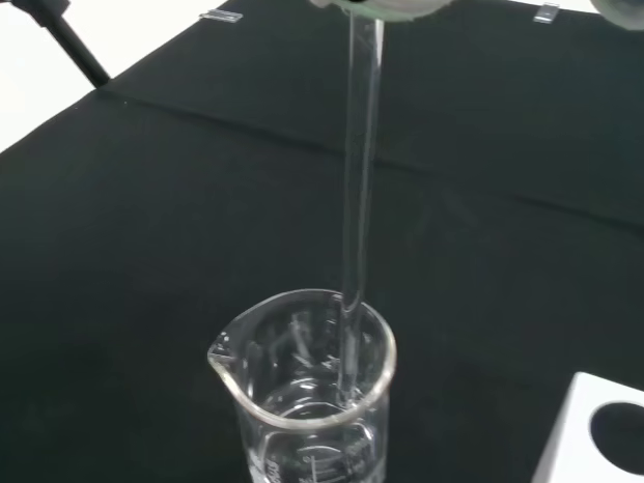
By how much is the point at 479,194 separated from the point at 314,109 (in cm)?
17.8

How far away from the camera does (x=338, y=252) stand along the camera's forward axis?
42.6 centimetres

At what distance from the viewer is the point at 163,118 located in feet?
1.845

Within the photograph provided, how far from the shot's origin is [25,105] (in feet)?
1.997

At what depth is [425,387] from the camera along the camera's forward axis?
0.345 m

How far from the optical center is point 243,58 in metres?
0.641

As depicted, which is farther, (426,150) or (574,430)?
(426,150)

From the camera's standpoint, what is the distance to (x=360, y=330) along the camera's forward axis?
266 mm

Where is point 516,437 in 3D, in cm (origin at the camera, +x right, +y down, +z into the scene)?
(9.8, 9.9, 32.1)

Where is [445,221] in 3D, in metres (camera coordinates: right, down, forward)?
(0.087, -0.014, 0.446)

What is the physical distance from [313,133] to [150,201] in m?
0.148

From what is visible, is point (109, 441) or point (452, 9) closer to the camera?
point (109, 441)

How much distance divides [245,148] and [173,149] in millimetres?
59

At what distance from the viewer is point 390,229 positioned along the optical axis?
44.2 centimetres

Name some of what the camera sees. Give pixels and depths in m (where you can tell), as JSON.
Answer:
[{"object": "rack", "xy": [604, 443], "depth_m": 0.227}, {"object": "beaker", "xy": [308, 397]}, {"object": "rod", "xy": [357, 178]}]

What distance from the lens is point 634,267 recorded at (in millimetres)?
404

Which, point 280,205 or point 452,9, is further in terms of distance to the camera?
point 452,9

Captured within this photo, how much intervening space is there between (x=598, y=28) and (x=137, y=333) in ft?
1.813
